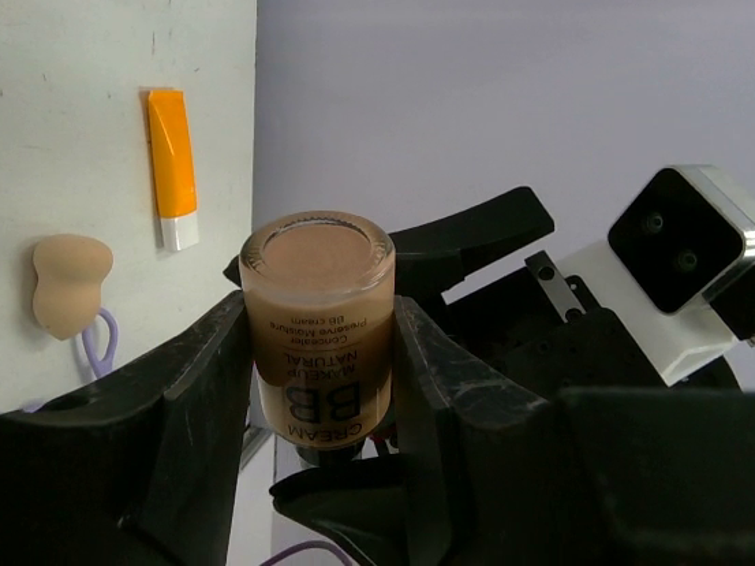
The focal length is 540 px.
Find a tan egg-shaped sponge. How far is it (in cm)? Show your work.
Location: (71, 264)
Edge pixels: (73, 235), (73, 335)
Apparent size = 335 - 235 = 100 px
Physical size ≈ 5.4 cm
Distance from the camera = focal length · physical size / apparent size = 540 · 5.4 / 100 = 29.2 cm
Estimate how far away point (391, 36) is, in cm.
58.8
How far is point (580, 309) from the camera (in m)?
0.198
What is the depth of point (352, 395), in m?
0.129
